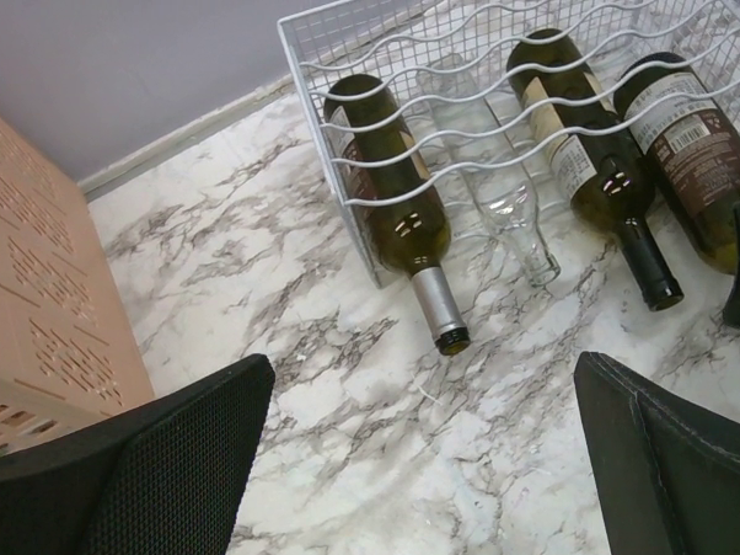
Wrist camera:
Going by the picture, should the peach perforated plastic organizer located at 32,364 be shifted left or right to make it more off-centre?
(1) left
(2) right
-> 1
For someone behind the camera facing the same way, is the peach perforated plastic organizer located at 32,364 on their left-hand side?
(1) yes
(2) no
-> 1
